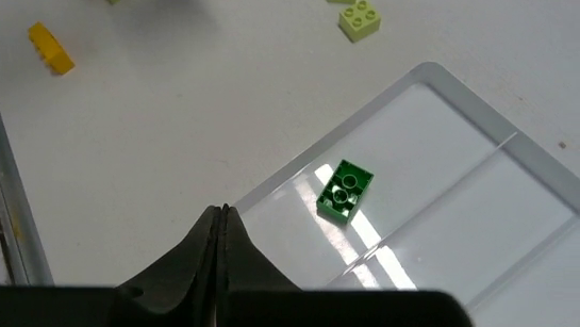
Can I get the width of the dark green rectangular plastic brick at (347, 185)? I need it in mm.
33

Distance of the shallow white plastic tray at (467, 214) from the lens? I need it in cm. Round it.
36

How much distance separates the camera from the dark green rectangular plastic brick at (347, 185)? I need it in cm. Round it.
39

